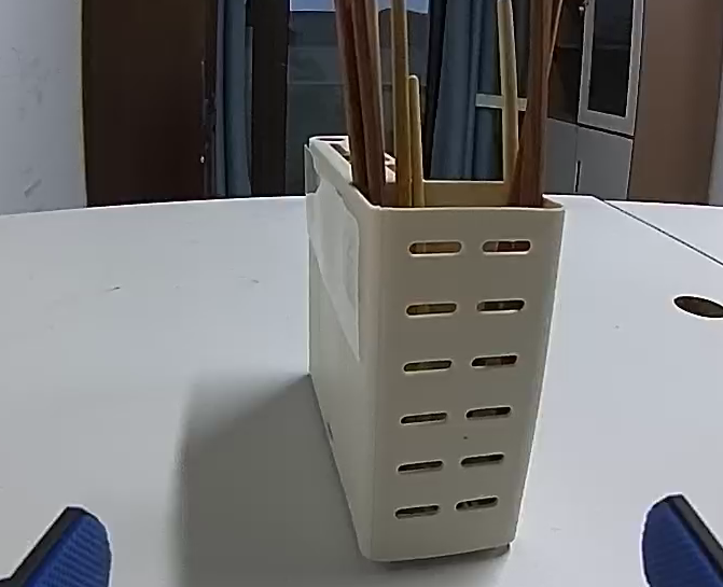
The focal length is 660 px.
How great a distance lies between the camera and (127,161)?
2.17 meters

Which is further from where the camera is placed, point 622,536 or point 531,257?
point 622,536

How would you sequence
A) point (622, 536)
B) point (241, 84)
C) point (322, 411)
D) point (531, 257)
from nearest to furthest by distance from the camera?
point (531, 257)
point (622, 536)
point (322, 411)
point (241, 84)

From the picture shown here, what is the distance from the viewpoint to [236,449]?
1.229 ft

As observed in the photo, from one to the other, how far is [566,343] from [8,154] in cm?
143.6

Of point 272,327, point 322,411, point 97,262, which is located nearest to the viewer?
point 322,411

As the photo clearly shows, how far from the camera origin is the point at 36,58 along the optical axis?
1600 millimetres

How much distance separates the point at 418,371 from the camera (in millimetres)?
232

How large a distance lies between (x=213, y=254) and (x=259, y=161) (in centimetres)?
269.1

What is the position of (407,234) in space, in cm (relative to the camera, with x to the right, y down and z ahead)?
(1.5, -1.9, 21.6)

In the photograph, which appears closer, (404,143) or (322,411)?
(404,143)

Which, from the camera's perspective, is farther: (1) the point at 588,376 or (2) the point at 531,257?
(1) the point at 588,376

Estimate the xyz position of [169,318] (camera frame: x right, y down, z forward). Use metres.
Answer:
(-0.163, 0.020, 0.549)

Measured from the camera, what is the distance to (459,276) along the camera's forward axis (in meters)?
0.22

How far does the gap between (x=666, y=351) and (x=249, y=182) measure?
2.96 m

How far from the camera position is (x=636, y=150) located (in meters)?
2.22

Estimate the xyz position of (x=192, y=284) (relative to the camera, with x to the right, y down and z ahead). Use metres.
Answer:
(-0.162, -0.009, 0.623)

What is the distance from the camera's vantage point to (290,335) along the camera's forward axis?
51.8 centimetres

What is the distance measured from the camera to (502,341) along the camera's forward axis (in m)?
0.23

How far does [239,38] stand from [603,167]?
1.78 metres

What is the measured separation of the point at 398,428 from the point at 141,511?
16.2 cm

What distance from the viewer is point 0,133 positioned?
138.7 cm

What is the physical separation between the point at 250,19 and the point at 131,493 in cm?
311.0
